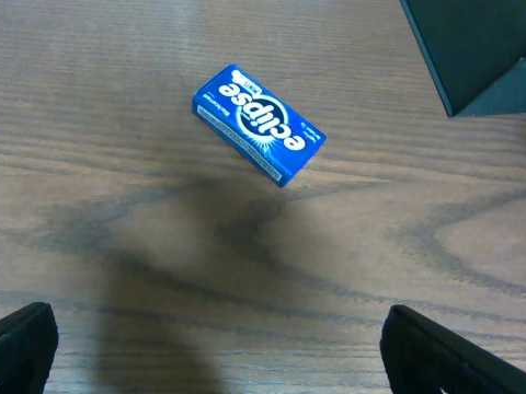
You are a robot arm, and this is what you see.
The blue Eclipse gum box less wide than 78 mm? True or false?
true
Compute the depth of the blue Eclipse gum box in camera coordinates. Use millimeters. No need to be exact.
206 mm
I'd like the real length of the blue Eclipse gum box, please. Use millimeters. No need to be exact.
77 mm
